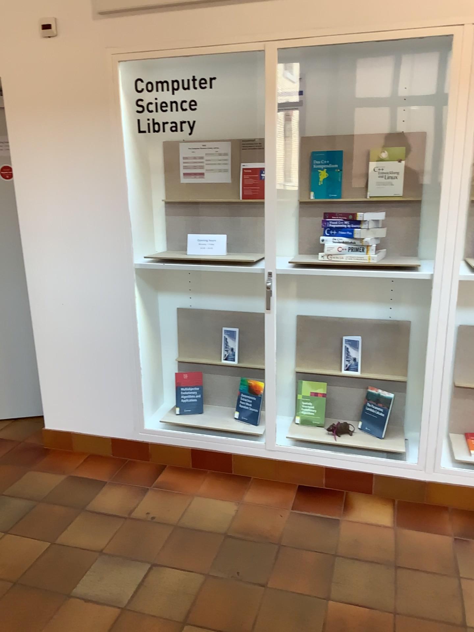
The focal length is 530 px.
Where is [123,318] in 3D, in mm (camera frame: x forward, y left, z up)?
(2852, 611, -51)

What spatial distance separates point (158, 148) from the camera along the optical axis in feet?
9.57

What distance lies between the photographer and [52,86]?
2.63m

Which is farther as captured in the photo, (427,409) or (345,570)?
(427,409)

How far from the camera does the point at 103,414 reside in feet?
10.1

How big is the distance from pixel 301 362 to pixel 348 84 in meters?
1.48

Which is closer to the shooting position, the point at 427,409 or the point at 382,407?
the point at 427,409

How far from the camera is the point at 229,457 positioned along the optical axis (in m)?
2.89

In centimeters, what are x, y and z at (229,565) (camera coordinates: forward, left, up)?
(220, 3, -107)

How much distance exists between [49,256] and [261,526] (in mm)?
1774

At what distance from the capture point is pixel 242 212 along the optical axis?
113 inches

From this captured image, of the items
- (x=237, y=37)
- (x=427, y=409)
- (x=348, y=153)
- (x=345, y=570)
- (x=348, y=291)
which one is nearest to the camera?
(x=345, y=570)

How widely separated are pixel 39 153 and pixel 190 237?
0.89 metres

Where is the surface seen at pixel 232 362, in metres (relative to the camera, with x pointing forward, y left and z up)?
(3.12, 0.02, -0.32)

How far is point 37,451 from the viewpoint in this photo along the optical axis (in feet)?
10.2

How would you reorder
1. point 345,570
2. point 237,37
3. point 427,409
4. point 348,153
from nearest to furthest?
point 345,570, point 237,37, point 427,409, point 348,153

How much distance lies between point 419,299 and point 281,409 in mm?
937

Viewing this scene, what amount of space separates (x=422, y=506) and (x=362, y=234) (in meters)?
1.38

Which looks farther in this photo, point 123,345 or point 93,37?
point 123,345

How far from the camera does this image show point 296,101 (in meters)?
2.57

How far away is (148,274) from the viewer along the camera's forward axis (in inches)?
120

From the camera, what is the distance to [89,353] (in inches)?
117

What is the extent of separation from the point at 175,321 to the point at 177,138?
1.06 m
